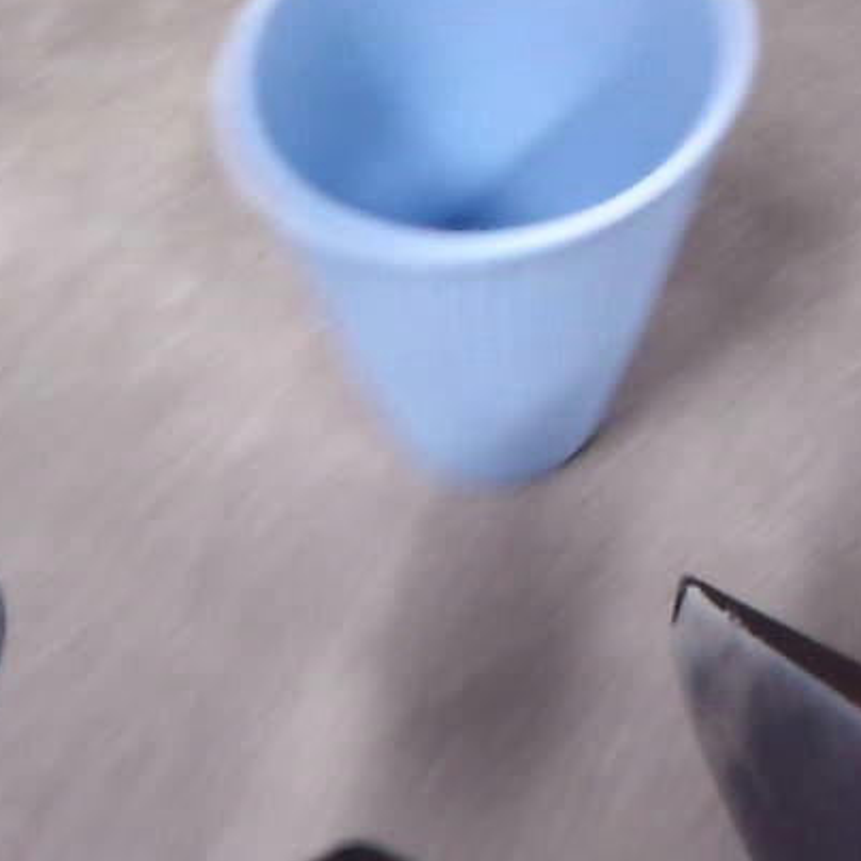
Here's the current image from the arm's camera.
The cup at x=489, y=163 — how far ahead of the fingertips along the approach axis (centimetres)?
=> 11.1 centimetres
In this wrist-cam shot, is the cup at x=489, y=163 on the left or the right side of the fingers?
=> right
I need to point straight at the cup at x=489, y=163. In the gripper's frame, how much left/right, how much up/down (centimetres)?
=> 3.4 centimetres to the right and 4.7 centimetres up
